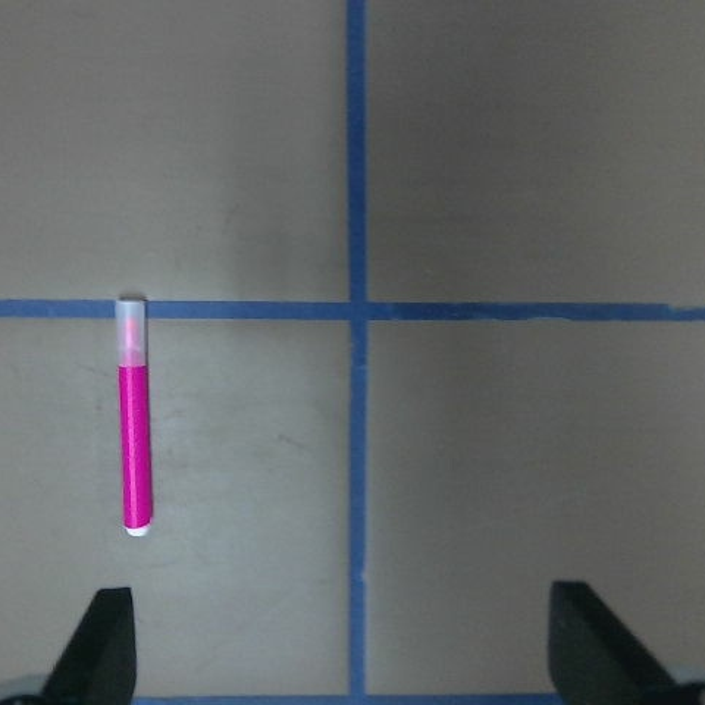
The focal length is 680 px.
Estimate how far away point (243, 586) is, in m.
0.41
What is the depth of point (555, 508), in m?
0.40
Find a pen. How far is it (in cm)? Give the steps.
Pixel: (128, 309)
Opposite edges: (130, 299), (138, 534)
Span in the image = sqrt((138 - 130)**2 + (534 - 299)**2) = 235 px
Physical span ~ 13.3 cm
Depth = focal length * physical span / span in the image = 680 * 13.3 / 235 = 38.5 cm
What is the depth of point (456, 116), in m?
0.37
